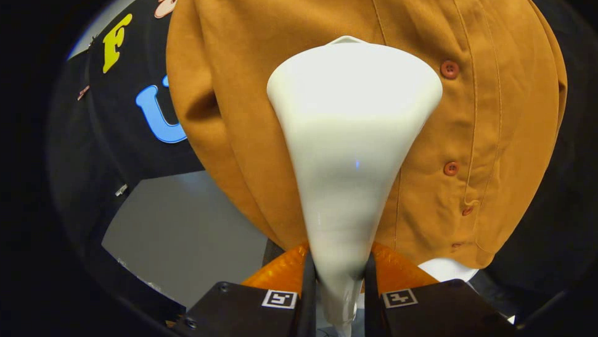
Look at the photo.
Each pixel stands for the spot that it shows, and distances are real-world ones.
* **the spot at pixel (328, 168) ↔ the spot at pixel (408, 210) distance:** 4.6 in.
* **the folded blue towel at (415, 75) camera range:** Folded blue towel not visible.
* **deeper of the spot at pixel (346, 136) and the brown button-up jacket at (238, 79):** The brown button-up jacket at (238, 79).
